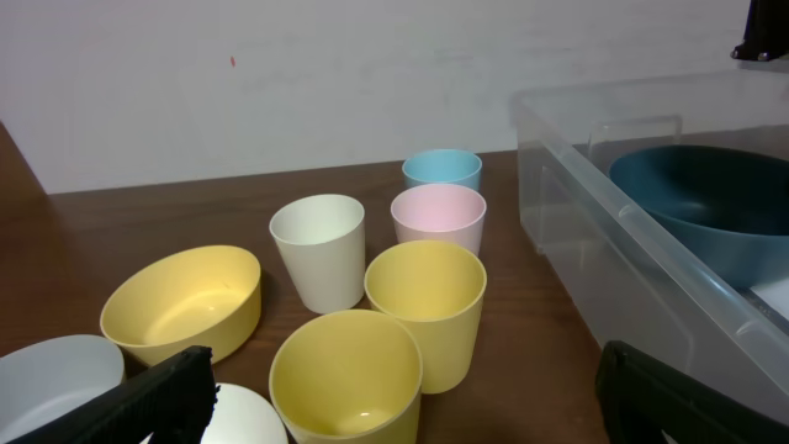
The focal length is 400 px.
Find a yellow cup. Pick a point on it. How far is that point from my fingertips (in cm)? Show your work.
Where the fingertips would meet: at (393, 364), depth ≈ 9.5 cm
Yellow cup: at (425, 278), depth ≈ 29.4 cm
Forward = object depth − fingertip depth = 29.4 − 9.5 = 19.9 cm
Right of the fingertips ≈ 2.1 cm
Down from the fingertips ≈ 0.7 cm
Distance = √(forward² + right² + down²) = √(19.9² + 2.1² + 0.7²) = 20.0 cm
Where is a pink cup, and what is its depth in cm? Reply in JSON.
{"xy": [439, 210], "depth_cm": 35.6}
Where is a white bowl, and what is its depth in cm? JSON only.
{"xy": [64, 370], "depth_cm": 28.9}
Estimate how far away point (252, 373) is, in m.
0.30
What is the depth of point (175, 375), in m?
0.08
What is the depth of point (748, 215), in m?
0.36
